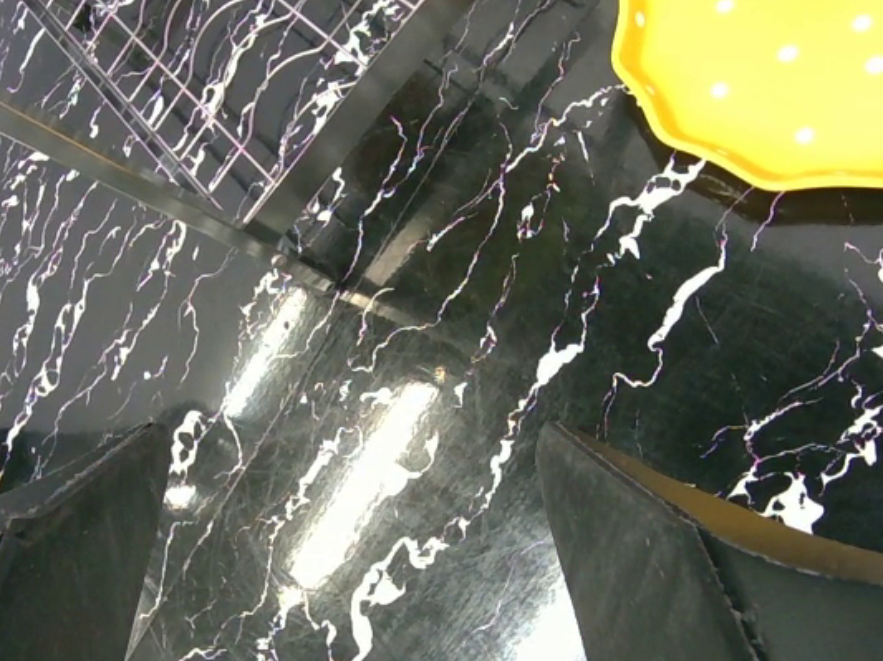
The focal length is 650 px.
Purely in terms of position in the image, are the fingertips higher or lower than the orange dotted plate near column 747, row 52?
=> The fingertips are lower in the image.
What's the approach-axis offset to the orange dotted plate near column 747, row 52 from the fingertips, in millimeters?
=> About 226 mm along the axis.
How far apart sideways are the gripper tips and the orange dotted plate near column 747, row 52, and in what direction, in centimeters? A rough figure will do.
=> Probably 19 cm right.
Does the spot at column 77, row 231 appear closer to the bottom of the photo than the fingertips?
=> No.
